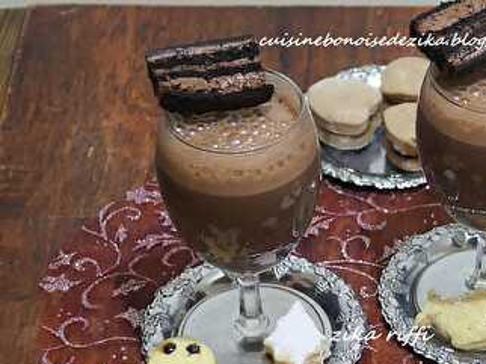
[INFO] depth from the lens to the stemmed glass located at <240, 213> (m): 0.81
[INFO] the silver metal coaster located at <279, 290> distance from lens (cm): 92
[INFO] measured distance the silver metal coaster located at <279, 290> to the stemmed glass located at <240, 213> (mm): 118
